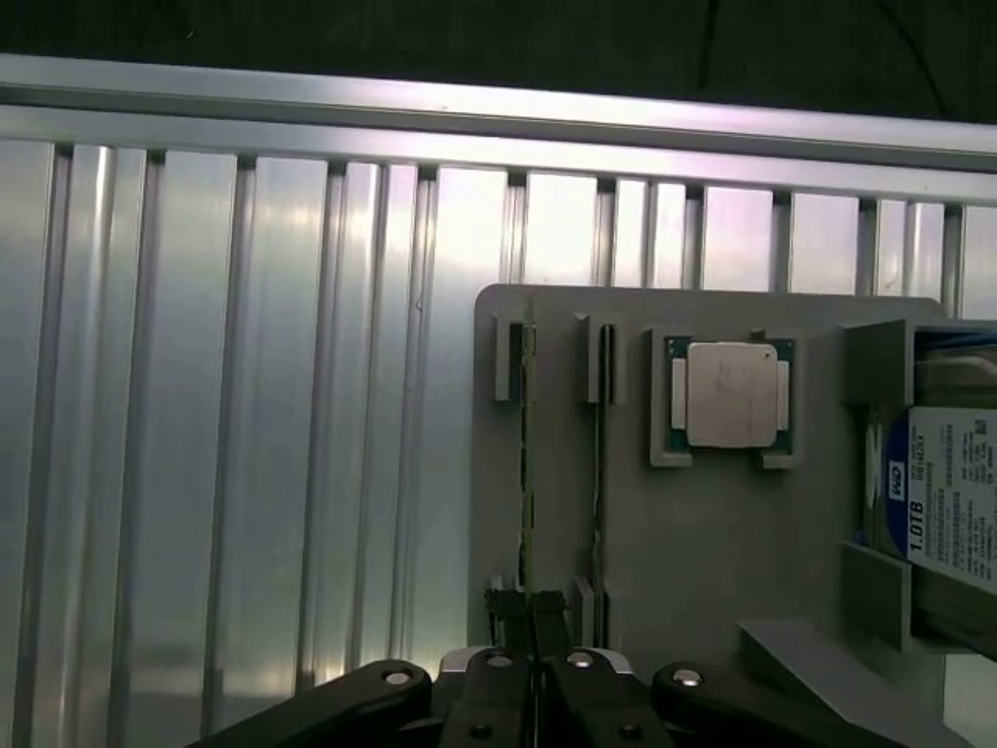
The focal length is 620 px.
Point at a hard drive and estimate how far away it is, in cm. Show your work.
Position in the image: (943, 499)
Opposite edges: (931, 332), (931, 631)
Size in pixels = 631 - 332 = 299 px
Physical size ≈ 11.0 cm
Depth = focal length * physical size / size in pixels = 620 * 11.0 / 299 = 22.8 cm
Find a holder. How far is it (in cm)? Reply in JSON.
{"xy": [686, 563], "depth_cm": 26.0}
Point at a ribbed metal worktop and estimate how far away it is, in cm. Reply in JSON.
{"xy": [236, 391], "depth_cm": 26.5}
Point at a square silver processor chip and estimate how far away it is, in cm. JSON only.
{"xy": [732, 395], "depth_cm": 24.9}
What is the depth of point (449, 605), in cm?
26.3
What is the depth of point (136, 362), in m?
0.264
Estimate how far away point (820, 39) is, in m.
1.160
